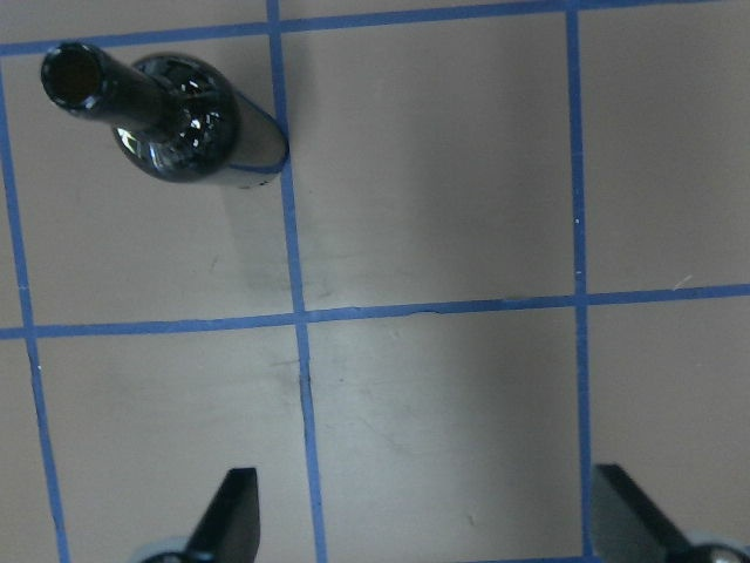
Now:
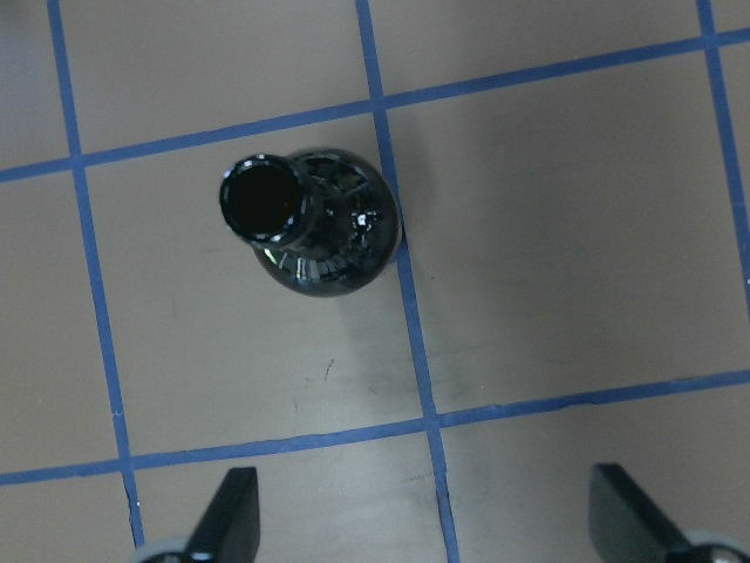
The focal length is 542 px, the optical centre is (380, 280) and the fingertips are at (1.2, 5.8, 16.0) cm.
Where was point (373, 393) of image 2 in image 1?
[251, 288]
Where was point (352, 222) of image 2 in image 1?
[186, 116]
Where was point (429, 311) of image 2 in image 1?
[305, 221]
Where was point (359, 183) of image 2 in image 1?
[207, 90]
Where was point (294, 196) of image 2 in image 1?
[97, 76]
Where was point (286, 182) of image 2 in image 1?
[92, 65]
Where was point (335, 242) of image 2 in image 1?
[172, 129]
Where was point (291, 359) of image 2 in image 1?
[181, 252]
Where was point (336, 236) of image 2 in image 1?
[172, 125]
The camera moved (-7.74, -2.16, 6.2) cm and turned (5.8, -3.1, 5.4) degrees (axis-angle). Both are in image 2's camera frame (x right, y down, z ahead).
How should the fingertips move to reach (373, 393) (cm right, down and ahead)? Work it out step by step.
In image 1: (251, 288)
Lens distortion: small
Corrected for the turn = (251, 288) rotated by (-5.8, 3.1, -5.4) degrees = (285, 353)
Shift in x = 285 - 373 = -88 px
Pixels from centre = 285 - 380 = -95 px
Depth = (focal length * move right - pixels from centre * move ahead) / shift = (542 * (-7.74) - (-95) * 6.2) / (-88) = (-4195.08 - (-589)) / (-88) = -3606.08 / (-88) = 41.0 cm
Right of the camera = (x - centre x) * depth / focal length = (373 - 380) * 41.0 / 542 = -0.5 cm
Down from the camera = (y - centre y) * depth / focal length = (393 - 280) * 41.0 / 542 = 8.5 cm
From the fingertips = (right, down, depth) - fingertips = (-0.5, 8.5, 41.0) - (1.2, 5.8, 16.0) = (-1.7, 2.7, 25.0) cm
Between the fingers? no
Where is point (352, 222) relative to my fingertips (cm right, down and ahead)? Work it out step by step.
In image 1: (186, 116)
Lens distortion: small
Corrected for the turn = (186, 116) rotated by (-5.8, 3.1, -5.4) degrees = (211, 193)
Shift in x = 211 - 352 = -141 px
Pixels from centre = 211 - 380 = -169 px
Depth = (focal length * move right - pixels from centre * move ahead) / shift = (542 * (-7.74) - (-169) * 6.2) / (-141) = (-4195.08 - (-1047.8)) / (-141) = -3147.28 / (-141) = 22.3 cm
Right of the camera = (x - centre x) * depth / focal length = (352 - 380) * 22.3 / 542 = -1.2 cm
Down from the camera = (y - centre y) * depth / focal length = (222 - 280) * 22.3 / 542 = -2.4 cm
From the fingertips = (right, down, depth) - fingertips = (-1.2, -2.4, 22.3) - (1.2, 5.8, 16.0) = (-2.4, -8.2, 6.3) cm
Between the fingers? no
